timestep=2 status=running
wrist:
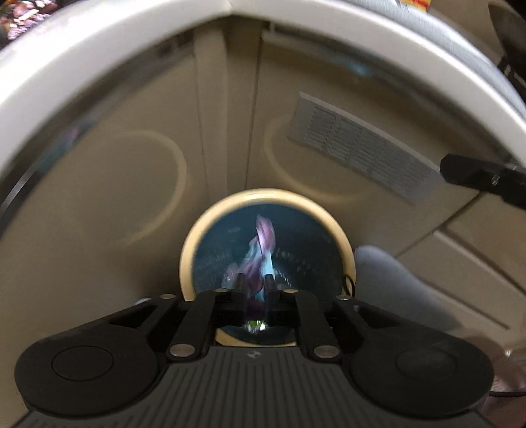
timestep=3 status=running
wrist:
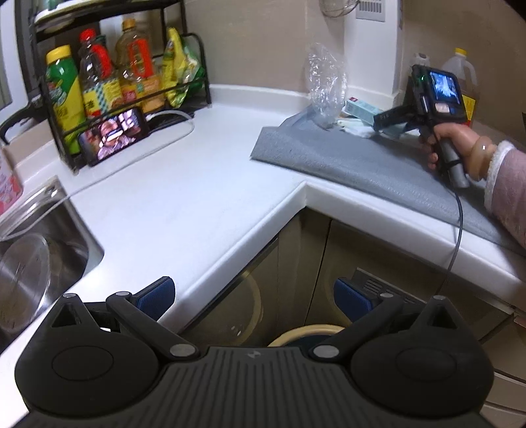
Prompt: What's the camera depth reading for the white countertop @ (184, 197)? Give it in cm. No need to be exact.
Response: 32

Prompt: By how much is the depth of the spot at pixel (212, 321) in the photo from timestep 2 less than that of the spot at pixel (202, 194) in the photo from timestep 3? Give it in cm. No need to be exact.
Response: 24

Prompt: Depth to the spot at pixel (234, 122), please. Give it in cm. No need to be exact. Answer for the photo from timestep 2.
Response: 39

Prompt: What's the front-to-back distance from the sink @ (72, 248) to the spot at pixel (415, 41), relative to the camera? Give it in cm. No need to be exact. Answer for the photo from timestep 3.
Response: 20

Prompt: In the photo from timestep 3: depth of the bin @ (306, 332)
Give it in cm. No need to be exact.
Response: 50

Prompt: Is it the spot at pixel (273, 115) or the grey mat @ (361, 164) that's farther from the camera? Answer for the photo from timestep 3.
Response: spot at pixel (273, 115)

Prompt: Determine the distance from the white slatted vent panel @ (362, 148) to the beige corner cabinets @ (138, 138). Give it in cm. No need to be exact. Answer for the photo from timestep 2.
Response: 29

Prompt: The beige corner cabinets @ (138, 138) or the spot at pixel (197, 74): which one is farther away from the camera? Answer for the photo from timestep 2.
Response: spot at pixel (197, 74)

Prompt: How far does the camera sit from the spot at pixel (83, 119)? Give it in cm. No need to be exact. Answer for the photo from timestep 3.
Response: 39

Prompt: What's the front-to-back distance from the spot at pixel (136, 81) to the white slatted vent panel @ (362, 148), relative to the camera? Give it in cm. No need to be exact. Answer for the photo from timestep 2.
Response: 14

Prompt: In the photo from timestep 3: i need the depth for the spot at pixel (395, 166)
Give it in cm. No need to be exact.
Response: 33

